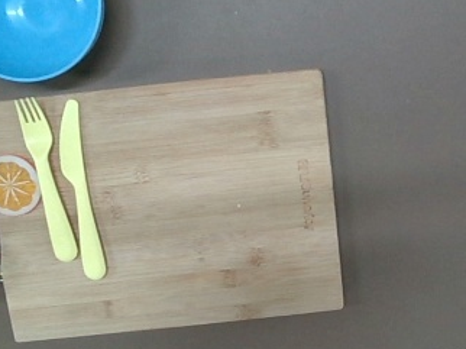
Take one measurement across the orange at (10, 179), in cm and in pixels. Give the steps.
Actual size: about 5.7 cm
Endpoints: (10, 155), (10, 215)
Size in the image = 215 - 155 = 60 px
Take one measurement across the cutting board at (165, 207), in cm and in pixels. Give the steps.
Actual size: about 23.5 cm
Endpoints: (153, 86), (177, 324)
Size in the image = sqrt((177 - 153)^2 + (324 - 86)^2) = 239 px
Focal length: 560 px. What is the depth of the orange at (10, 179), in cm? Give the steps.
Distance from the camera = focal length * actual size / size in the image = 560 * 5.7 / 60 = 53.2 cm
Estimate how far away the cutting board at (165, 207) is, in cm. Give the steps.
Distance from the camera = focal length * actual size / size in the image = 560 * 23.5 / 239 = 55.1 cm
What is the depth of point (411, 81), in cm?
54.2
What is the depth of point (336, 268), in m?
0.553
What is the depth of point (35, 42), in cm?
51.0
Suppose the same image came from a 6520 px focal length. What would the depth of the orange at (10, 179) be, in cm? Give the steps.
Distance from the camera = focal length * actual size / size in the image = 6520 * 5.7 / 60 = 619.4 cm
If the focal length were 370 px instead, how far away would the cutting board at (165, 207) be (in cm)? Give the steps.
Distance from the camera = focal length * actual size / size in the image = 370 * 23.5 / 239 = 36.4 cm
